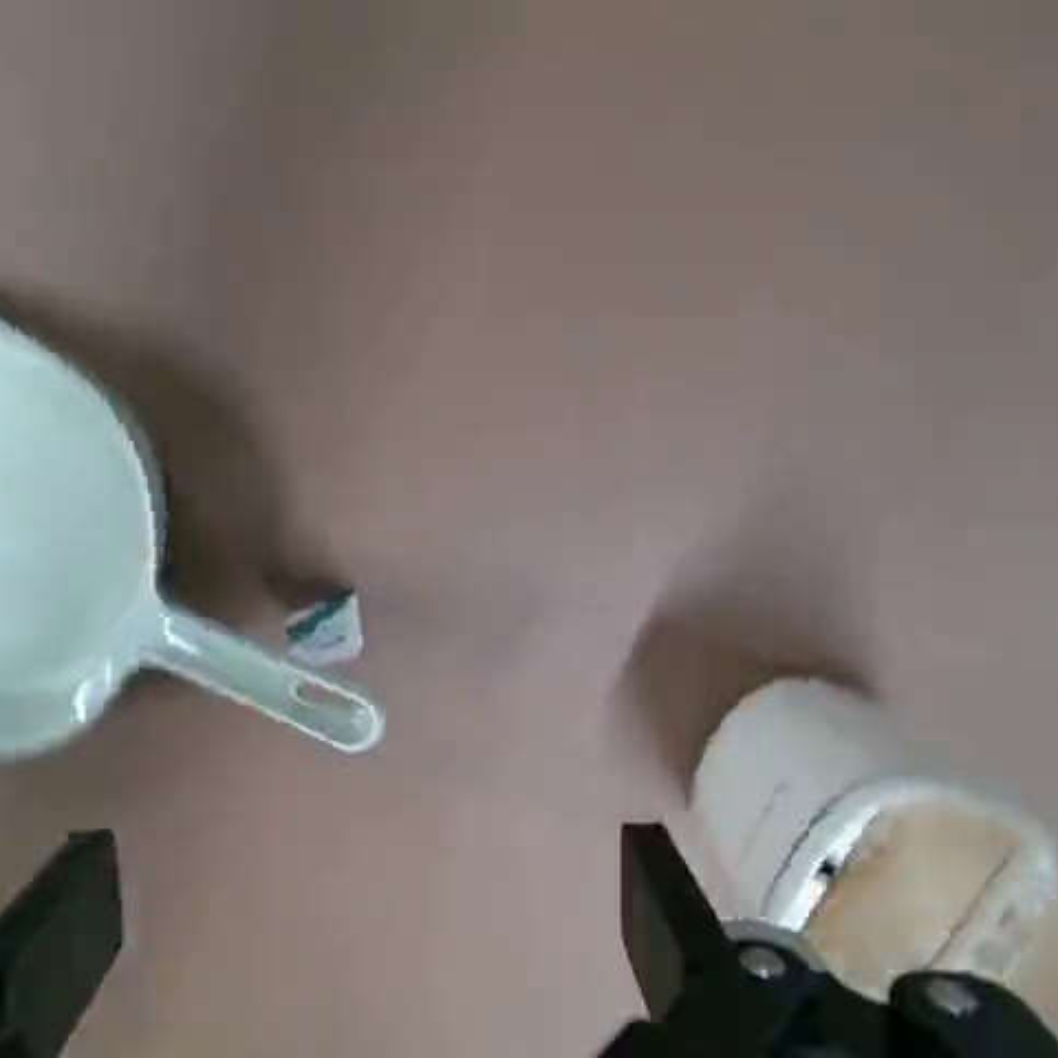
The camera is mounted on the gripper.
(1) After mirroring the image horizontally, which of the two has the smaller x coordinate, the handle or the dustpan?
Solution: The handle.
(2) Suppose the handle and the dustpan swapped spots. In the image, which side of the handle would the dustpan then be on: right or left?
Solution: Right.
